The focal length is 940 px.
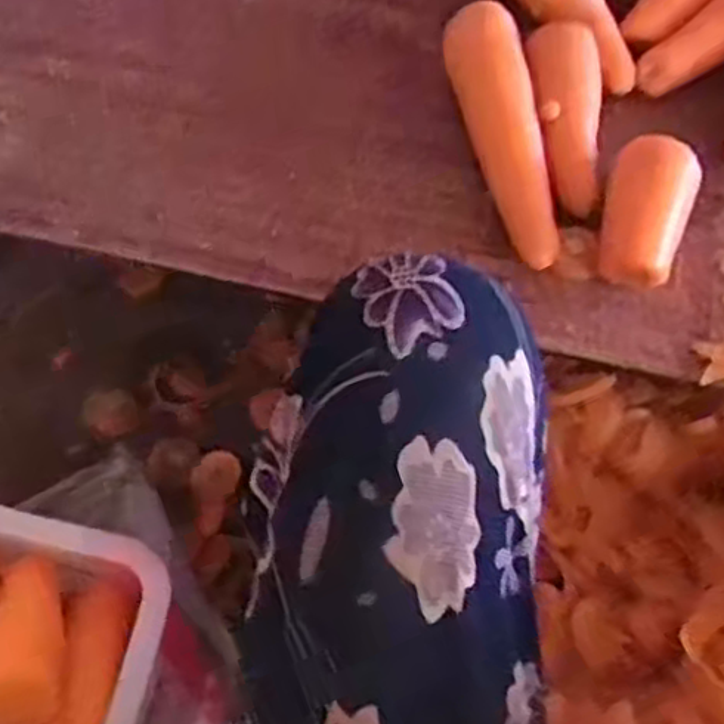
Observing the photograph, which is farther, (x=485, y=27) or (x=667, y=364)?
(x=485, y=27)

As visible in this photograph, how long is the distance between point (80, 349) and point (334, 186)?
0.42 m

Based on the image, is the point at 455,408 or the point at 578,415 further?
the point at 578,415

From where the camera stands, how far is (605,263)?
0.54 m

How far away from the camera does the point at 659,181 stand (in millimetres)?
535

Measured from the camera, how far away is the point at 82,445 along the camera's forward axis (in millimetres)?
914

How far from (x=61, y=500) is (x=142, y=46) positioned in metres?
0.43

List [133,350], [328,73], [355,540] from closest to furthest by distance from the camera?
[355,540], [328,73], [133,350]

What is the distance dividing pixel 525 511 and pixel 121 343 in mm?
601

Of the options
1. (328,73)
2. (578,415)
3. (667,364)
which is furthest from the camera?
(328,73)

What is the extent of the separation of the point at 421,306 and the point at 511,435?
2.70 inches

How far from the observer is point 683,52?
2.008ft

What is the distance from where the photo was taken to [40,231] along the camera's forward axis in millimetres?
590

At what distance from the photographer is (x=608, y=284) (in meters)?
0.54

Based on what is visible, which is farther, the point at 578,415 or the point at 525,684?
the point at 578,415

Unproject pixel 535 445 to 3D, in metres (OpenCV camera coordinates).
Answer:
(0.077, 0.038, 0.424)

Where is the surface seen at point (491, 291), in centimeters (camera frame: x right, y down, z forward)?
(6.0, -3.3, 44.4)

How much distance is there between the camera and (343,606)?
0.37 m

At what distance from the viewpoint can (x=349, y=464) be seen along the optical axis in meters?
0.39

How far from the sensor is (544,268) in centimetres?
55.1

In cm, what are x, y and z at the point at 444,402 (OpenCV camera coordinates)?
(3.4, 1.7, 39.9)

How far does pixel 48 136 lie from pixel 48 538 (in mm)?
266

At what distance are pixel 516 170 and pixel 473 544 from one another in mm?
264
